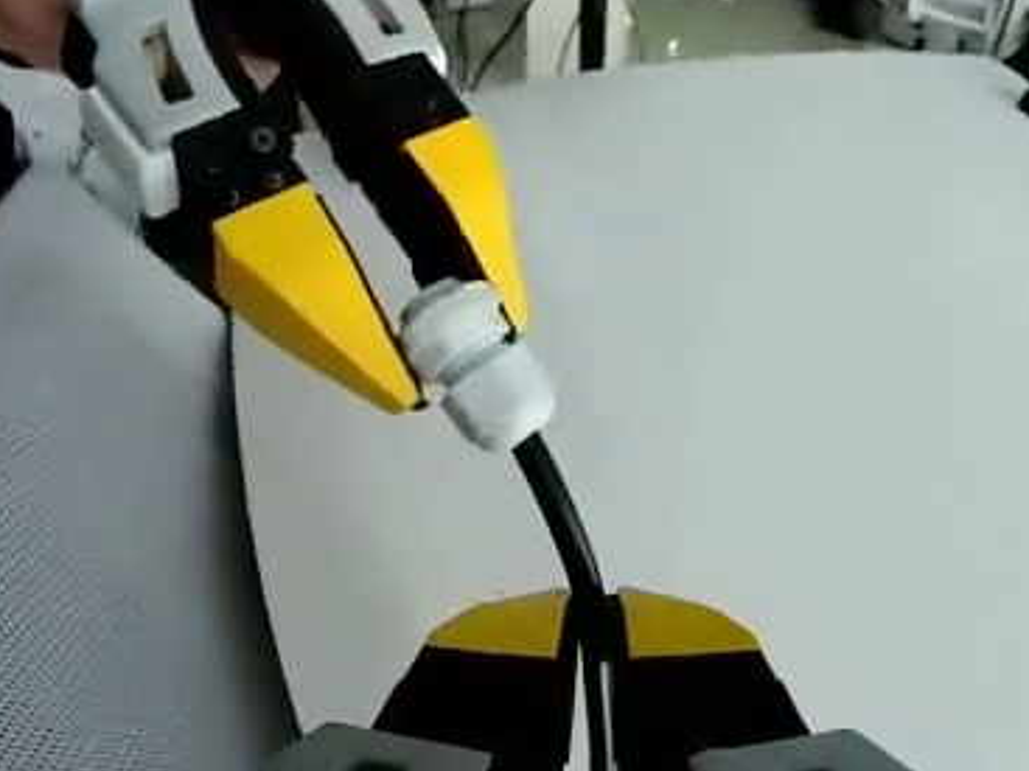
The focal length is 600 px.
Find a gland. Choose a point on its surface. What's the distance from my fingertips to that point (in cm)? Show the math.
Where the fingertips would meet: pixel (592, 575), depth ≈ 12.5 cm
Gland: pixel (472, 374), depth ≈ 10.3 cm
Forward = object depth - fingertip depth = 10.3 - 12.5 = -2.2 cm
Right of the fingertips ≈ -2.2 cm
Down from the fingertips ≈ -4.9 cm
Straight-line distance = √(forward² + right² + down²) = √((-2.2)² + (-2.2)² + (-4.9)²) = 5.8 cm
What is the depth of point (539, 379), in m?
0.107
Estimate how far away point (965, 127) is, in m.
0.588
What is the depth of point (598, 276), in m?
0.374
